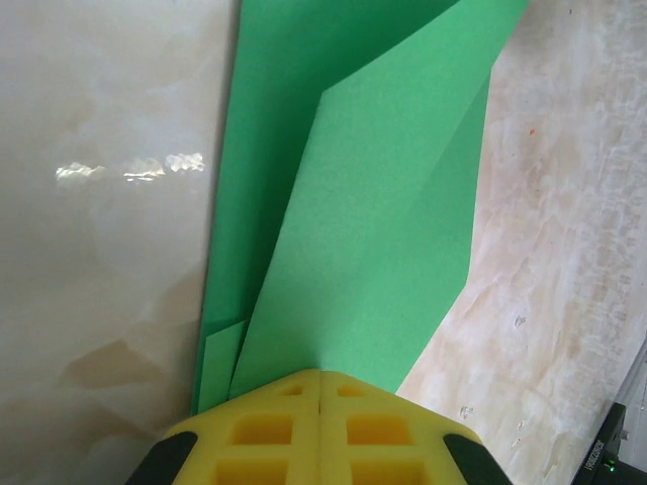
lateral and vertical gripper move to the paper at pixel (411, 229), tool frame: right by 2.5 centimetres and up by 2.8 centimetres
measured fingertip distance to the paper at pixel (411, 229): 4.9 centimetres
